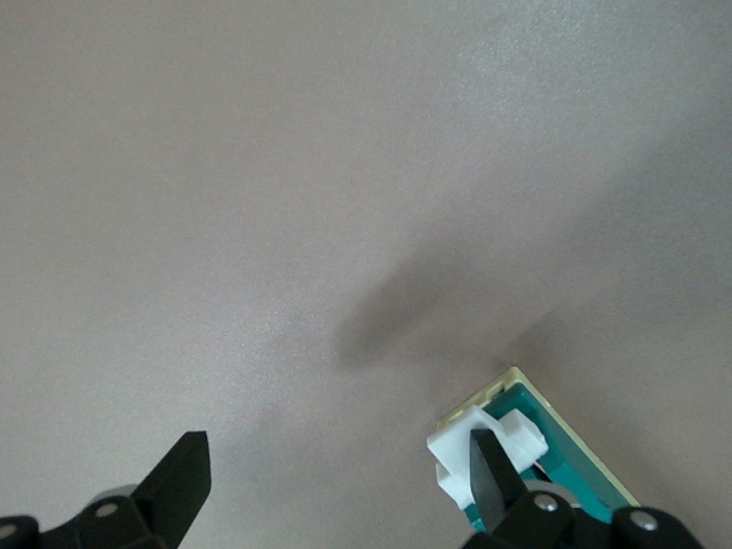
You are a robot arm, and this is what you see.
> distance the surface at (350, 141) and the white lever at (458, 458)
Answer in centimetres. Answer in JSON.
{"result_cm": 13.3}
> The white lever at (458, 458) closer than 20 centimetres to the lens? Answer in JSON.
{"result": true}
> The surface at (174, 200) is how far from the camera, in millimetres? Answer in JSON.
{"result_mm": 211}
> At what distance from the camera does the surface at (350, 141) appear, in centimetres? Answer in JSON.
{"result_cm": 19.0}
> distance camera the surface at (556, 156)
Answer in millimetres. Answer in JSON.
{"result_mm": 173}
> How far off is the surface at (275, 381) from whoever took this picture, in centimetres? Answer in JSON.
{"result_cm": 21.4}
